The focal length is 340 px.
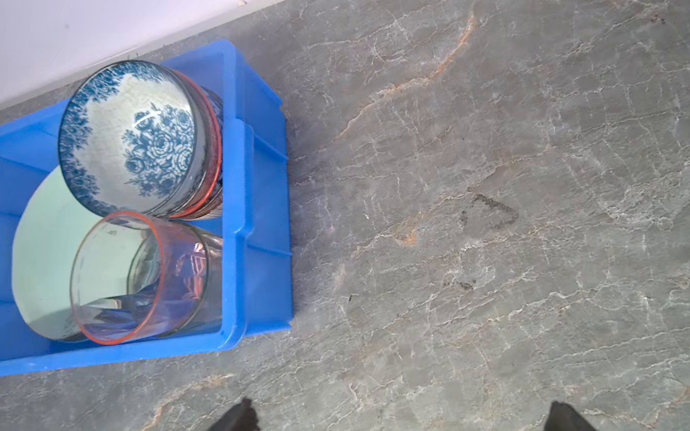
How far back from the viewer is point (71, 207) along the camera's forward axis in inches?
18.12

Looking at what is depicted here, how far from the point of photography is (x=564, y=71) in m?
0.287

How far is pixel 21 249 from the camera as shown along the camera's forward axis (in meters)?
0.459

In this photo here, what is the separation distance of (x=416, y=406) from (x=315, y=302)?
0.424ft

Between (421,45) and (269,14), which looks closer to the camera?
(421,45)

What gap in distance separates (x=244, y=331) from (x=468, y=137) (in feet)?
0.803

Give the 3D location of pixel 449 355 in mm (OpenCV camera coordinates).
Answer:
(90, 112, 277)

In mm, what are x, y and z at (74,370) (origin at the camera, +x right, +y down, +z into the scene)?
(-313, 173, 457)

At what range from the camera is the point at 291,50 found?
42.7cm

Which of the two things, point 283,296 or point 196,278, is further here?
point 283,296

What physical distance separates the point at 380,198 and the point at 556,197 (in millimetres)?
158

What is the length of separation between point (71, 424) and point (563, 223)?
56.4cm

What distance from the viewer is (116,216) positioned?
0.896 feet

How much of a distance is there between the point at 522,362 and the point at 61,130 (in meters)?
0.402

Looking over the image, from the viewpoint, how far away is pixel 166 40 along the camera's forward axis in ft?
1.795

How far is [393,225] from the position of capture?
1.062 feet

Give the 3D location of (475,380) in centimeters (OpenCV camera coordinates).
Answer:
(10.8, 12.8, 26.4)

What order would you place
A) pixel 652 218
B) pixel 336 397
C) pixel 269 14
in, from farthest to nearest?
pixel 269 14
pixel 336 397
pixel 652 218

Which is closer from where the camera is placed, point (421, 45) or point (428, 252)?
point (428, 252)

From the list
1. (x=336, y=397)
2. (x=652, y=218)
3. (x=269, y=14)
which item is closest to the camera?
(x=652, y=218)

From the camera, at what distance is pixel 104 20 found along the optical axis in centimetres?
54.4

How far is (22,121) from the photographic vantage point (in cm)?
42.6

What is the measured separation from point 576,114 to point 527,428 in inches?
9.75
